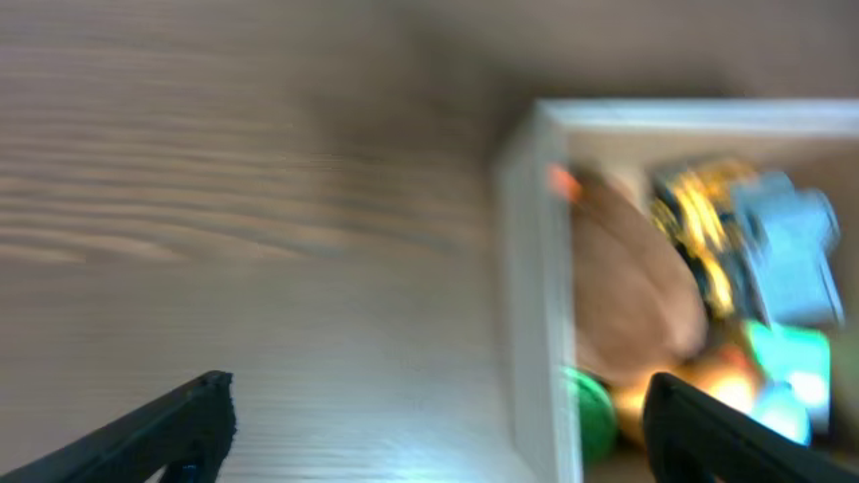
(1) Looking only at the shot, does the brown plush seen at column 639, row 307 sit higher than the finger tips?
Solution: Yes.
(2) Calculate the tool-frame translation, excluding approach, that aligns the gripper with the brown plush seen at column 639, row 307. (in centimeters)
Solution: 10 centimeters right; 5 centimeters down.
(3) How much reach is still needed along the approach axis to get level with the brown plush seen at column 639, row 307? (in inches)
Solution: 4 inches.
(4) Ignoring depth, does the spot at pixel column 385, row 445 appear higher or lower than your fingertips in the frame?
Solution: Lower.
